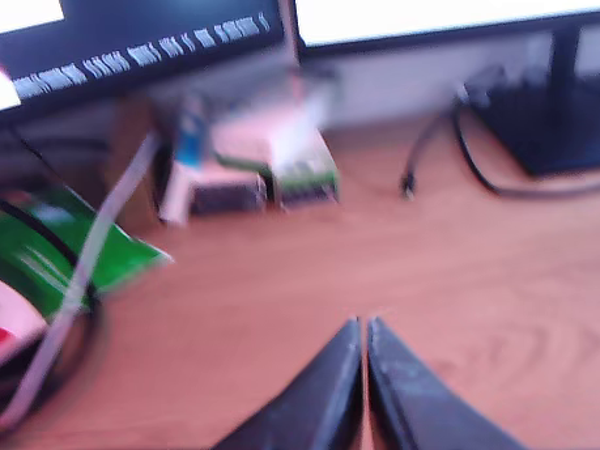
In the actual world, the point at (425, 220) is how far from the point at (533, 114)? approximately 20.0 cm
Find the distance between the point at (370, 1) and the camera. approximately 42.0 cm
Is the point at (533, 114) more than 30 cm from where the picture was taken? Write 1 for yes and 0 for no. 1
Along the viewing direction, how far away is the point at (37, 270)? approximately 40.8 cm
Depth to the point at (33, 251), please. approximately 42.2 cm
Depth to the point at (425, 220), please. approximately 44.7 cm
